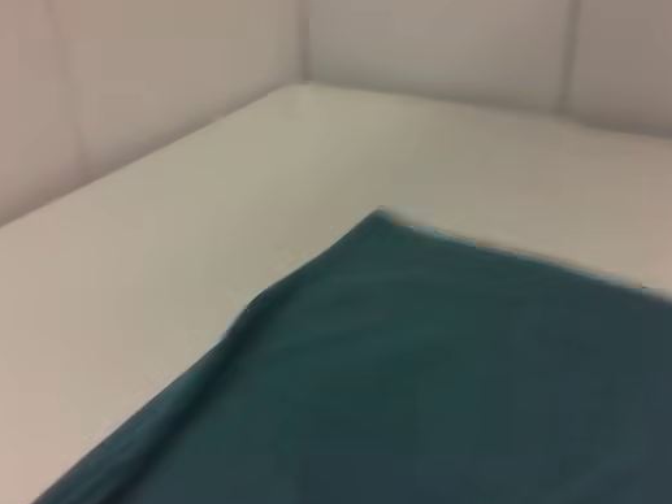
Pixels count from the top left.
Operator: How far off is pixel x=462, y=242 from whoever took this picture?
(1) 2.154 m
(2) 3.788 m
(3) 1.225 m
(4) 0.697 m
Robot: (4) 0.697 m
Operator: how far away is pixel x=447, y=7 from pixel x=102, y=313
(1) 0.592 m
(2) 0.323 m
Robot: (1) 0.592 m
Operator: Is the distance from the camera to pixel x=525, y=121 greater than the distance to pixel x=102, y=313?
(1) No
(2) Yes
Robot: (2) Yes
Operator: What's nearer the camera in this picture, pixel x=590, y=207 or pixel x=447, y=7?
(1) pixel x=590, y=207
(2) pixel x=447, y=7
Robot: (1) pixel x=590, y=207
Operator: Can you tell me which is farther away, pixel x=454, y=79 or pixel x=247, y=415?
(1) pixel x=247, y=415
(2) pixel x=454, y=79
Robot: (2) pixel x=454, y=79
